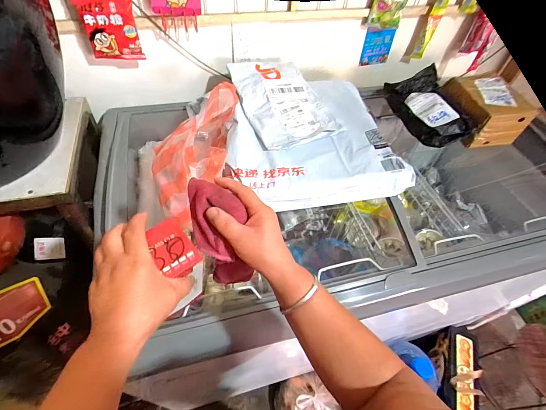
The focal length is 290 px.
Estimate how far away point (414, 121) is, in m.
0.739
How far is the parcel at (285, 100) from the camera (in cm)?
67.3
